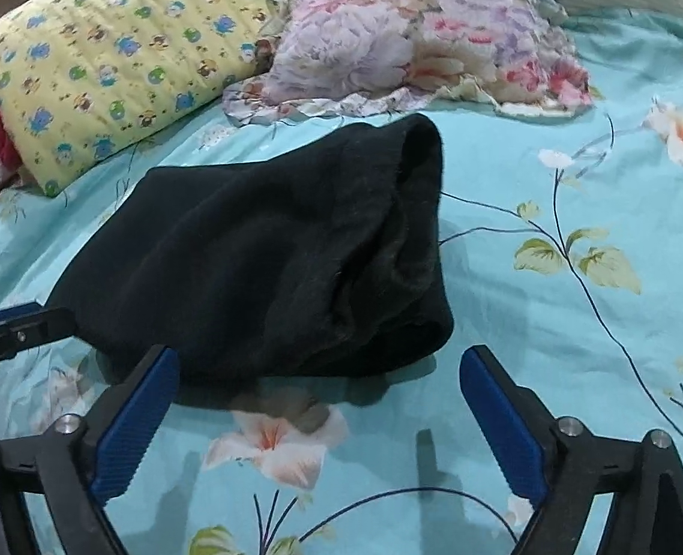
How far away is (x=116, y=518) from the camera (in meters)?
0.135

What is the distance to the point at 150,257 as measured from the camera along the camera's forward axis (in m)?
0.189

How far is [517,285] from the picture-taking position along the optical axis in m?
0.192

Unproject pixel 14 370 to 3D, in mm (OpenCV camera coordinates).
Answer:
(-291, 94, 229)

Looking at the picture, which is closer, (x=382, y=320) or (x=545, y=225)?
(x=382, y=320)

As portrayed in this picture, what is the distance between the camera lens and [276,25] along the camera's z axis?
1.570 feet

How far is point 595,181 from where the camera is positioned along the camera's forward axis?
22.8cm

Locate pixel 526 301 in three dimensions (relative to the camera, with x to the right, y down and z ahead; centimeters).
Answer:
(10.1, 1.5, 18.4)

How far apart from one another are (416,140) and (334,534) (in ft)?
0.590

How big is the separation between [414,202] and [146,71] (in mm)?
471

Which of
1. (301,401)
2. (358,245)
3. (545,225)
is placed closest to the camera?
(358,245)

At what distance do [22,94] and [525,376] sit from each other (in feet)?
1.988

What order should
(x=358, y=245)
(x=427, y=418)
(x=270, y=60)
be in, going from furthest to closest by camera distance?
(x=270, y=60)
(x=427, y=418)
(x=358, y=245)

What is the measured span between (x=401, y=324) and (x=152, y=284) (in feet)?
0.424

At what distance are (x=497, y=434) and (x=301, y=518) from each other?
0.094 m

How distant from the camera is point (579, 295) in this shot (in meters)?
0.174

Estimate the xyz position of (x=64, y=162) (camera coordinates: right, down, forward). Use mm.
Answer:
(-373, -148, 378)

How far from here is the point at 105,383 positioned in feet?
0.682

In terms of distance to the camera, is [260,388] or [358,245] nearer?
[358,245]

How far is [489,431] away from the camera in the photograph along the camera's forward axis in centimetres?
9.7

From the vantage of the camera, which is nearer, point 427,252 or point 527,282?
point 427,252

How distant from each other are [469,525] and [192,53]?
1.956 feet

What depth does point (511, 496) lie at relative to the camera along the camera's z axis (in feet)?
0.400
